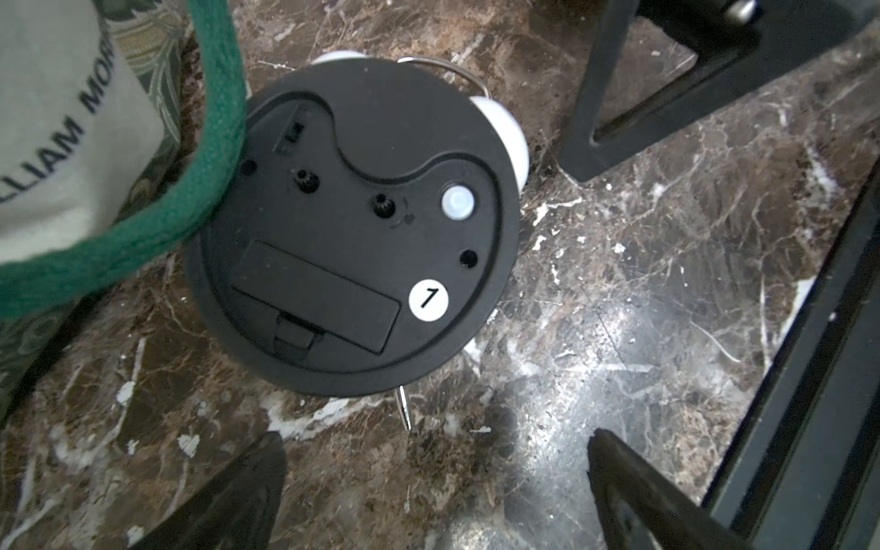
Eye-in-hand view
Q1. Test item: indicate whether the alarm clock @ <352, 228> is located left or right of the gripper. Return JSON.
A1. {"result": "left"}

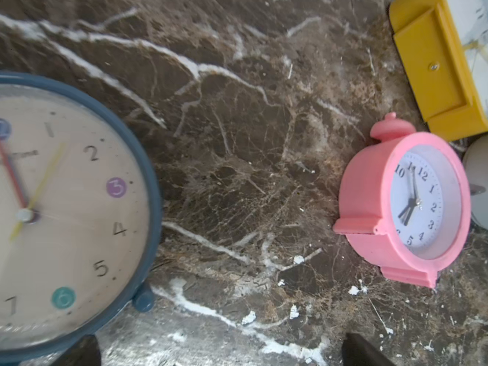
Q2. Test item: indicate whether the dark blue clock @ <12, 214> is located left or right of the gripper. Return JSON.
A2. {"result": "left"}

